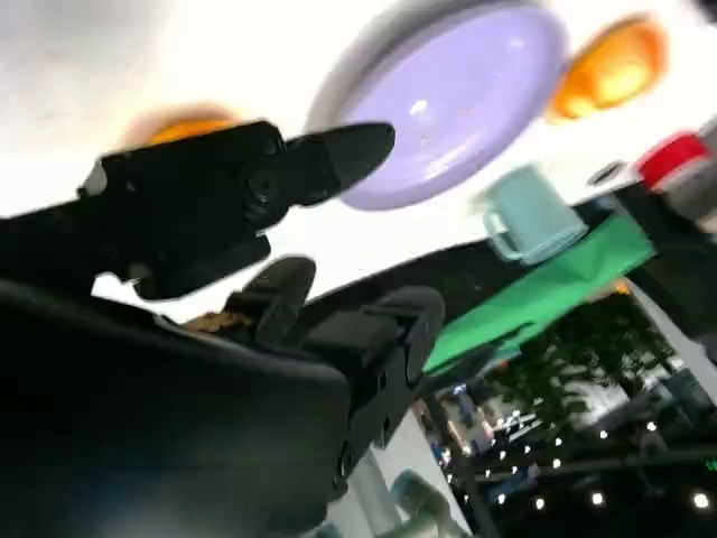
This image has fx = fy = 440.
How far is point (629,272) from where the picture was taken? Round it. Use a full sentence.
The distance from the camera to point (629,272) is 1.39 m.
Ranking point (493,405) and point (452,215) by distance from the camera, which comes out farther? Use a full sentence.
From the camera's viewpoint, the farther of point (493,405) and point (452,215) is point (493,405).
Is point (441,235) nearer than 1.1 m to the camera or not?
Yes.
